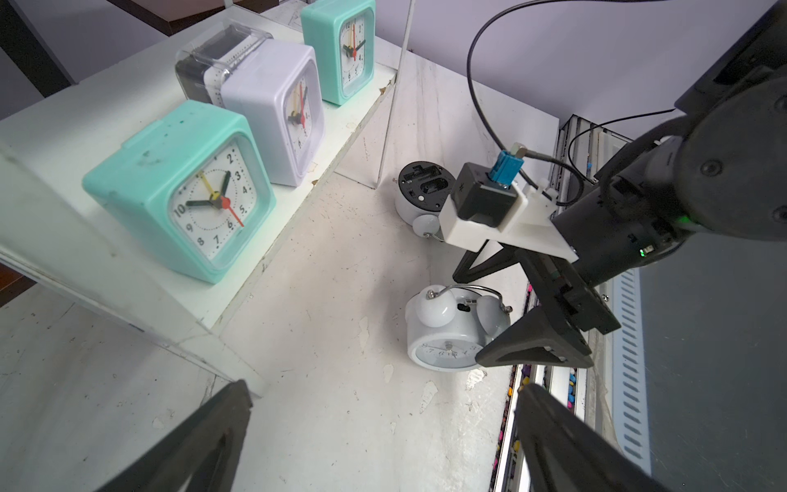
- With 10 cm more along my pointing direction, would I still be short of the mint-green square clock at (181, 185)? Reply YES or NO.
- NO
- distance left right from fingers to the mint-green square clock at (181, 185)?
- Left 8.2 cm
- How far is the mint-green square clock at (181, 185) displaced vertically from the end effector's aim, in the end effector frame?
- Up 5.7 cm
